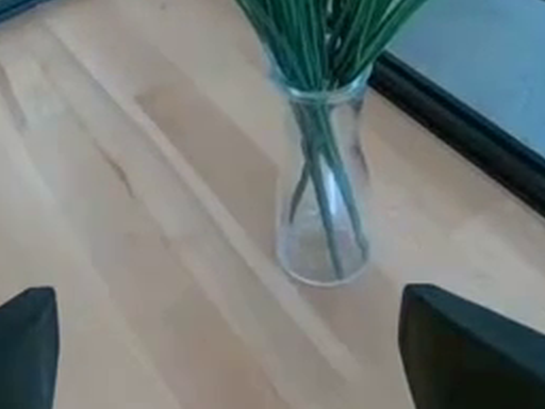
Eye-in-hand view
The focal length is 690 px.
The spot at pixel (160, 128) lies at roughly 518 mm from the camera.
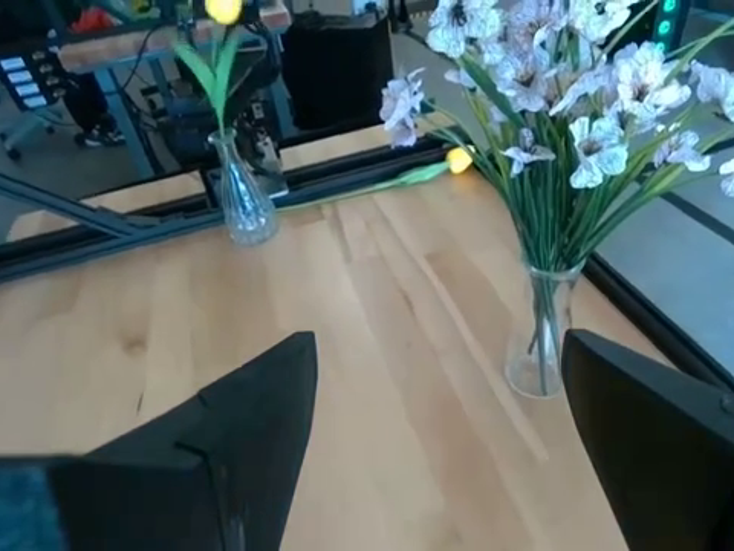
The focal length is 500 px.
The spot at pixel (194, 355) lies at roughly 533 mm from the camera.
